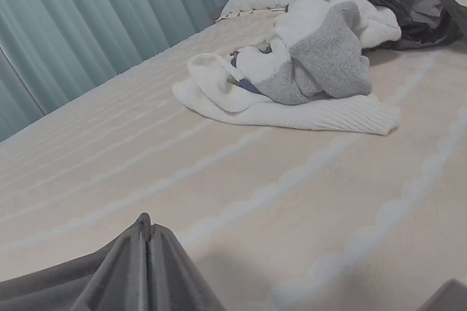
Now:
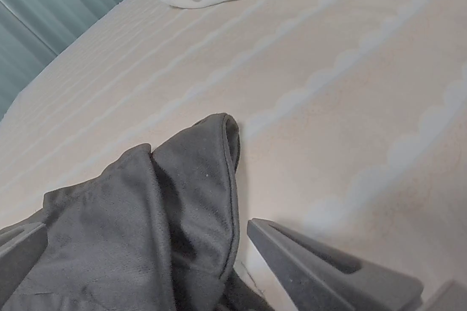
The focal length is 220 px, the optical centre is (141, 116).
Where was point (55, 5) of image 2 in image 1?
[53, 62]
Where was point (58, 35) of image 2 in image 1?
[51, 94]
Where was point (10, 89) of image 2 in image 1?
out of view
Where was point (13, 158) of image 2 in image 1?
out of view
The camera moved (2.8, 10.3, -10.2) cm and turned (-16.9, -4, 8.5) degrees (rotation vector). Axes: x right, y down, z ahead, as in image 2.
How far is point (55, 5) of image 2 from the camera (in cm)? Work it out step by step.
Same point in image 1: (53, 62)
Lens distortion: too large to triangulate
Depth ≈ 137.8 cm
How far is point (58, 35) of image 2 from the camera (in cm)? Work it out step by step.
Same point in image 1: (51, 94)
Lens distortion: too large to triangulate
Depth ≈ 150.8 cm
